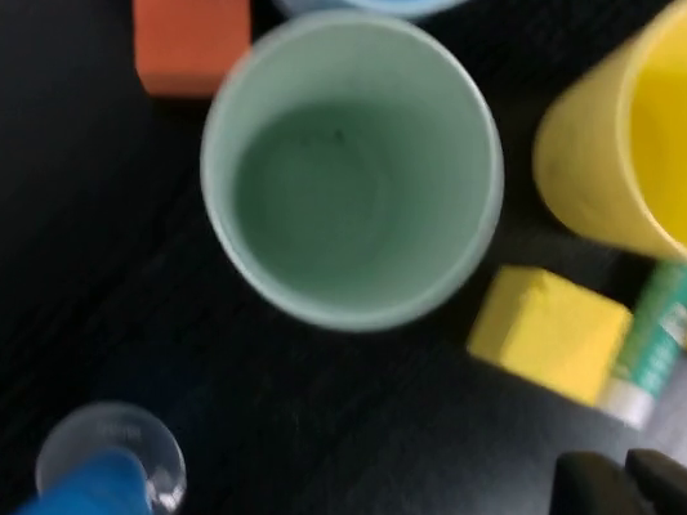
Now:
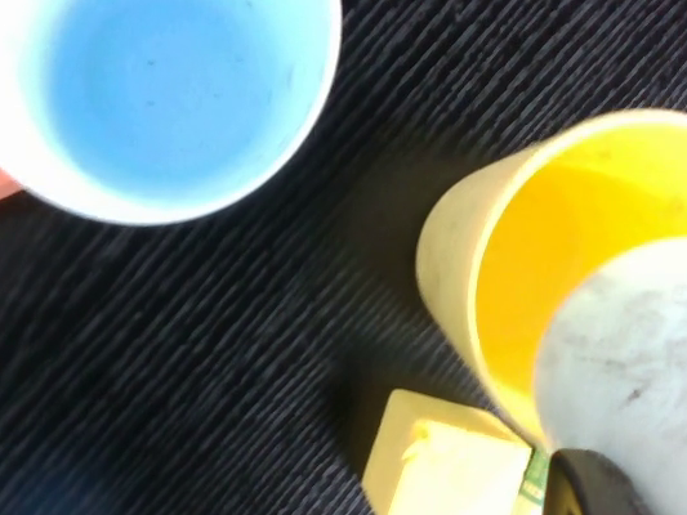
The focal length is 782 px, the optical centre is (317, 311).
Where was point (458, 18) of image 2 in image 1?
out of view
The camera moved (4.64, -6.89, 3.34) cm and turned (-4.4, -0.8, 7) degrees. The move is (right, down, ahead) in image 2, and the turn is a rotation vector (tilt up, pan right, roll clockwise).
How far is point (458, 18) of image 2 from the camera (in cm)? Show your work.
In image 1: out of view, so can't triangulate
Estimated depth ≈ 26.4 cm
